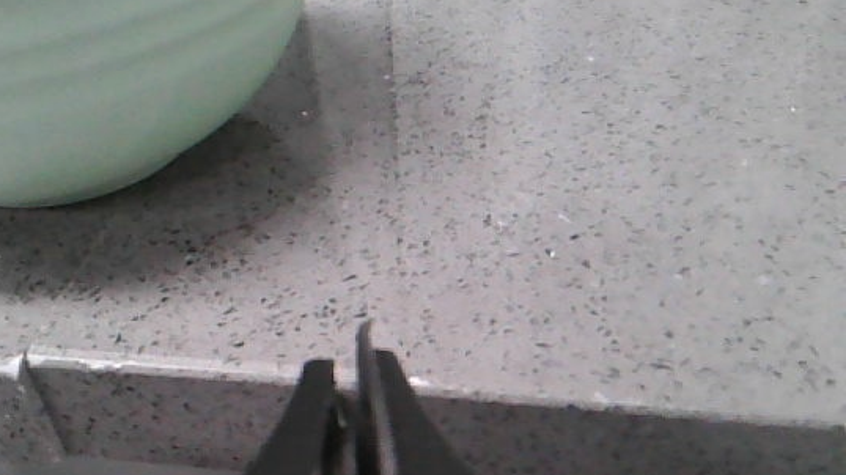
The bowl at pixel x=60, y=49 is located 10.1 cm from the end effector's fingertips.
